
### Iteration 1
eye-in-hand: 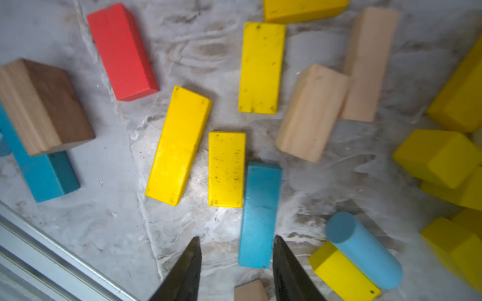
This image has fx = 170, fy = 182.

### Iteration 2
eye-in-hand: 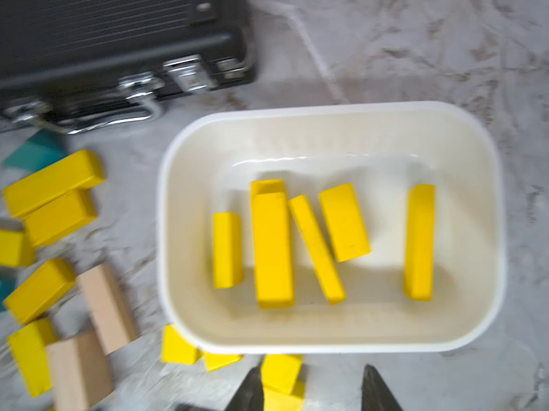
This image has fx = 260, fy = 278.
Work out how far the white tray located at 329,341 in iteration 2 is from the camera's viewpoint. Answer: 19 cm.
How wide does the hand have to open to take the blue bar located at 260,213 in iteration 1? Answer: 3 cm.
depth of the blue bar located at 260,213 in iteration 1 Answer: 15 cm.
